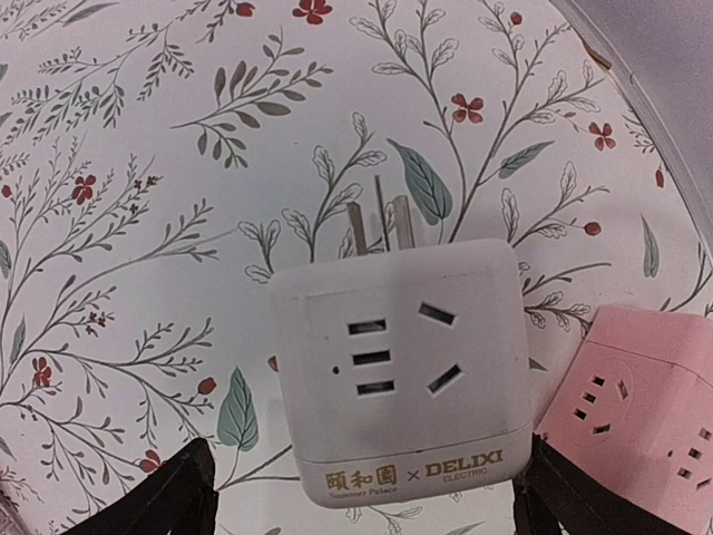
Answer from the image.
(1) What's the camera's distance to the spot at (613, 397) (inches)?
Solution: 3.7 inches
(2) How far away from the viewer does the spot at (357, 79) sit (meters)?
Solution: 0.136 meters
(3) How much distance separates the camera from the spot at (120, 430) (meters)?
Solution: 0.132 meters
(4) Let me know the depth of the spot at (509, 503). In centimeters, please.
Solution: 12.7 centimeters
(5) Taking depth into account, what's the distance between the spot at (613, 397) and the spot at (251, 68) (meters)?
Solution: 0.177 meters
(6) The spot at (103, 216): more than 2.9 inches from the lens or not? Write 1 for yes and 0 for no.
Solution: 1
